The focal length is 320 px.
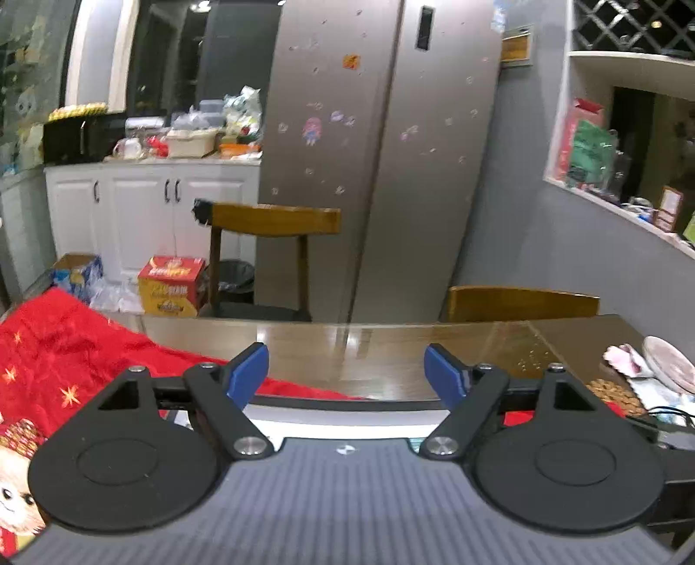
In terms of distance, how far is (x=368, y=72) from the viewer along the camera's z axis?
1059mm

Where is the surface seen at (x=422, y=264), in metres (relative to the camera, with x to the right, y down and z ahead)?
(0.346, -0.045, 1.486)

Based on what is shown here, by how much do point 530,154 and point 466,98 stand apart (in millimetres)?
354

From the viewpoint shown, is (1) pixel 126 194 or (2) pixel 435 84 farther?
(1) pixel 126 194

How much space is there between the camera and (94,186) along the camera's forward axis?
133.5 cm

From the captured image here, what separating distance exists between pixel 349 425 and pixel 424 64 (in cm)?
127.8

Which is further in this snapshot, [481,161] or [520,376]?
[481,161]

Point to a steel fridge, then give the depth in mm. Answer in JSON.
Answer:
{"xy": [382, 152], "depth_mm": 1221}

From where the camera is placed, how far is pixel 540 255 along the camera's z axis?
42.33 inches

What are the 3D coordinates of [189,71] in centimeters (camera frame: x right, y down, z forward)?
(-99.8, -127.3, 158.8)

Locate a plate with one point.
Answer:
(669, 363)

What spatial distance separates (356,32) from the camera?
97.2 centimetres

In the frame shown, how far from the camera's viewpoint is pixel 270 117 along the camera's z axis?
3.562 feet

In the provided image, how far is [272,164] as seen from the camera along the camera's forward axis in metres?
1.17

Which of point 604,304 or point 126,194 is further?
point 126,194

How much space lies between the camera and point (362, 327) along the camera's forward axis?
0.51 metres

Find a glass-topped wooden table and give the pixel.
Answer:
[391, 352]

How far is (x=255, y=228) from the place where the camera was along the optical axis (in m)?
0.97

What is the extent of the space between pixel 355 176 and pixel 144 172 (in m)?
1.10

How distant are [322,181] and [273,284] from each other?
19.44 inches
